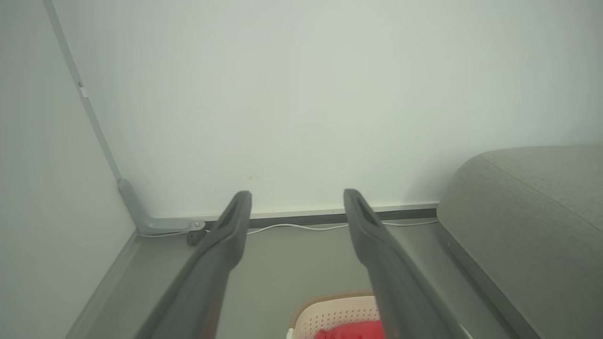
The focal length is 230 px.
For the seat located at (532, 207) and the spot at pixel (251, 173), which is farther from the camera? Reply in plain English.
Out of the seat located at (532, 207) and the spot at pixel (251, 173), the one further from the camera is the spot at pixel (251, 173).
Less than 1 m from the camera: is that where the spot at pixel (250, 76) is? True or false?
True
What's the z-distance of the spot at pixel (301, 313) from the camera? Reply in plain English.
The scene depth at the spot at pixel (301, 313) is 0.417 m.
Could you check which is nearer to the camera, the spot at pixel (387, 187) or the basket located at (337, 310)? Reply in plain English.
Between the basket located at (337, 310) and the spot at pixel (387, 187), the nearer to the camera turns out to be the basket located at (337, 310).
The spot at pixel (88, 239) from the basket located at (337, 310), distance? Reply in plain English.
The spot at pixel (88, 239) and the basket located at (337, 310) sit about 0.610 m from each other.
Is the spot at pixel (530, 121) further away from the camera than the spot at pixel (88, 239)? True or false?
True
